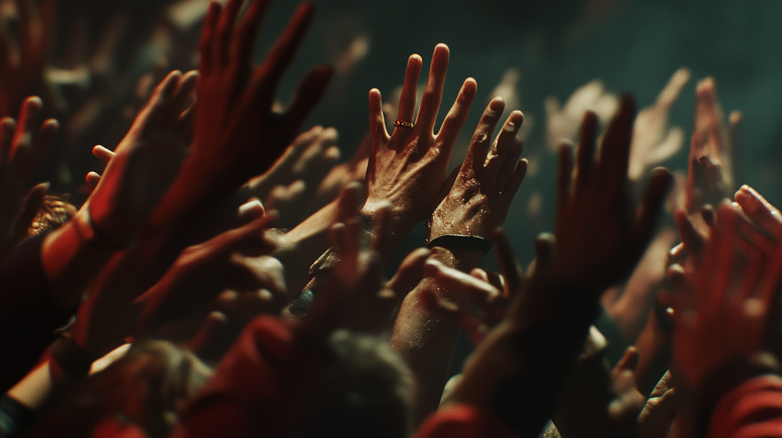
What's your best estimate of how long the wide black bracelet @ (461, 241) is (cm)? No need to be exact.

about 6 cm

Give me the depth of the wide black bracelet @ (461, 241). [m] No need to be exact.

about 0.46 m

